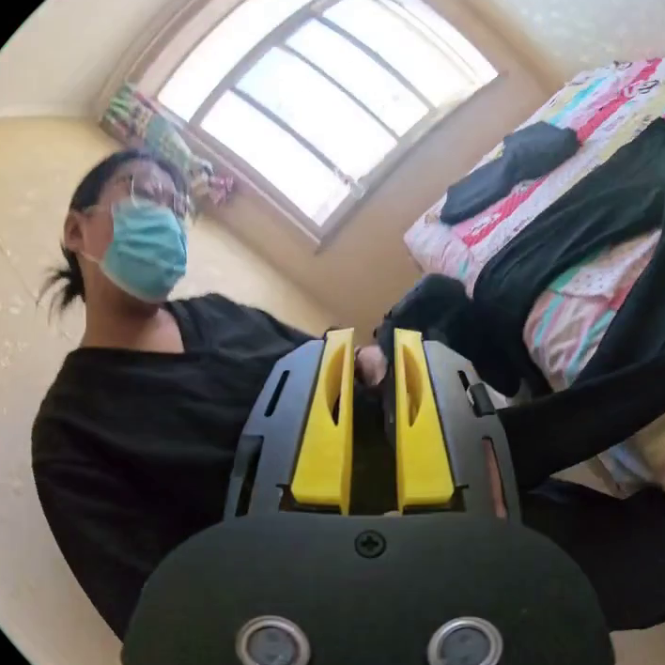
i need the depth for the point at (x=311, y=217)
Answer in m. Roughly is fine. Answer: About 1.9 m.
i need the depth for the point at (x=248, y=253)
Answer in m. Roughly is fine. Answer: About 1.8 m.
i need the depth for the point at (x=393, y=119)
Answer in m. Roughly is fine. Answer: About 1.6 m.
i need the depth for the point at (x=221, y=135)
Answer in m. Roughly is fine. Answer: About 1.7 m.
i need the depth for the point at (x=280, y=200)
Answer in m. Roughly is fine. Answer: About 1.9 m.
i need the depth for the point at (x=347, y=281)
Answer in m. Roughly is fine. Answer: About 2.0 m.
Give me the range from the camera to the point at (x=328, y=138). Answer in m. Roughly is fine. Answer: About 1.7 m.
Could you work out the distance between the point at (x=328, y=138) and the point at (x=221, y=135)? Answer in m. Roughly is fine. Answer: About 0.9 m.
